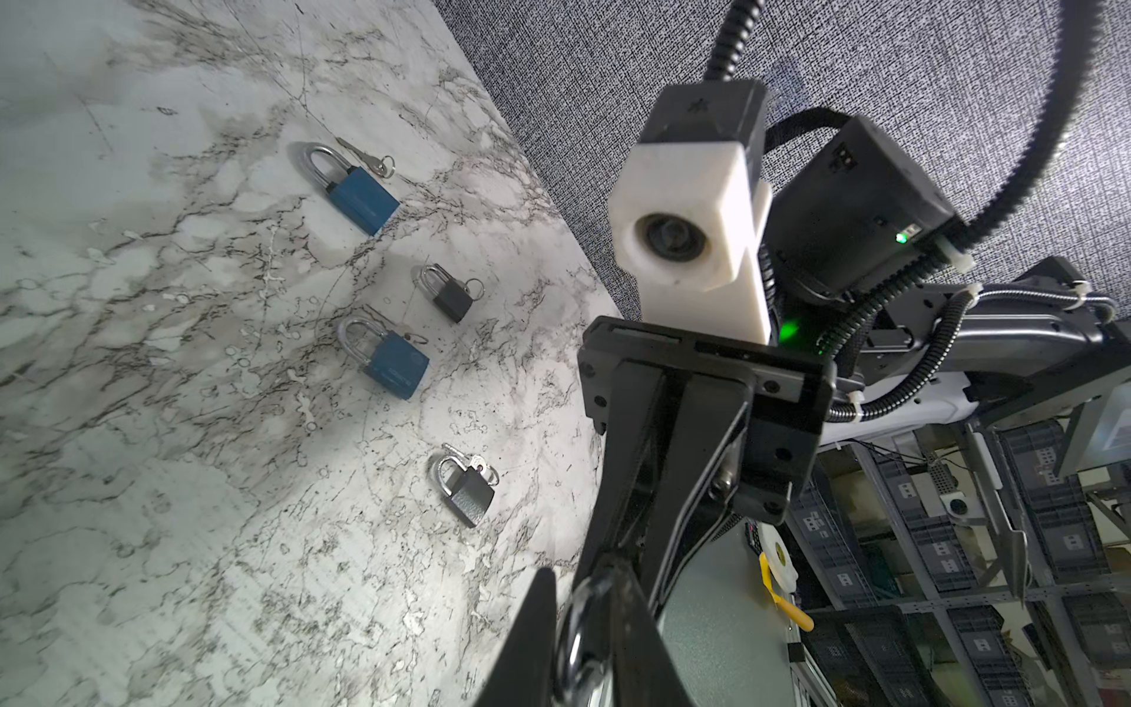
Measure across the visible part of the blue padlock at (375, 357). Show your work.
Real size ≈ 3.4 cm
Edge pixels: (365, 372), (394, 332)
Size in the image = √((394 - 365)² + (372 - 332)²) = 49 px
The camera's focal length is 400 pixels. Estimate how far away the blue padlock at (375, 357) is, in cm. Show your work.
Distance from the camera = focal length × real size / size in the image = 400 × 3.4 / 49 = 27.8 cm
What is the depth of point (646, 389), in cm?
14.7
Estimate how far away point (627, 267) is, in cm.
11.9
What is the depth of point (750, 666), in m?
0.546
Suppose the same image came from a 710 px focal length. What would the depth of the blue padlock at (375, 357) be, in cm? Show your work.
Distance from the camera = focal length × real size / size in the image = 710 × 3.4 / 49 = 49.3 cm
